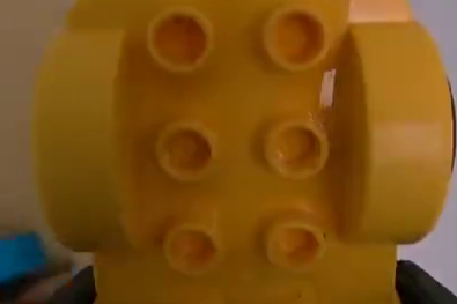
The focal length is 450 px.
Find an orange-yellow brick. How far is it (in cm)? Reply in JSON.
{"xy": [242, 204], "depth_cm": 7.0}
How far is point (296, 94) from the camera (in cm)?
6.7
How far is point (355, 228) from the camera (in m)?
0.066
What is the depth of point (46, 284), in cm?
24.6
